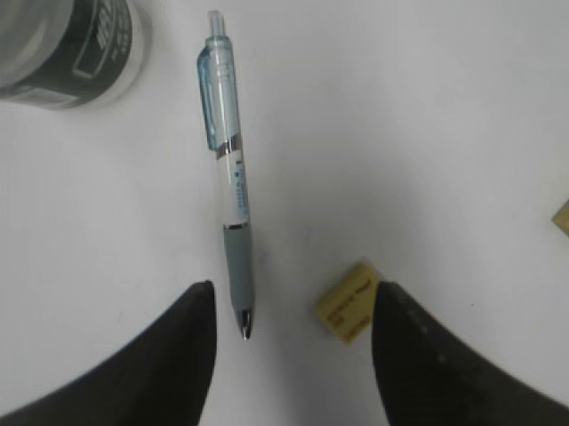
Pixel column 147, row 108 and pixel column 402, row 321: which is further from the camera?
pixel column 147, row 108
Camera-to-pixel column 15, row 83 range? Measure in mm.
122
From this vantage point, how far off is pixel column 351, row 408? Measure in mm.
226
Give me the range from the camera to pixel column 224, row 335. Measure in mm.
217
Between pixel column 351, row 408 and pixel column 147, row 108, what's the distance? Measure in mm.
180
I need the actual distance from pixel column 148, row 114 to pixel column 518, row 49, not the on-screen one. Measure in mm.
174
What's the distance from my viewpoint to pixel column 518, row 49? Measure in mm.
205
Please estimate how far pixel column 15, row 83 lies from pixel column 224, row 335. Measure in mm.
146
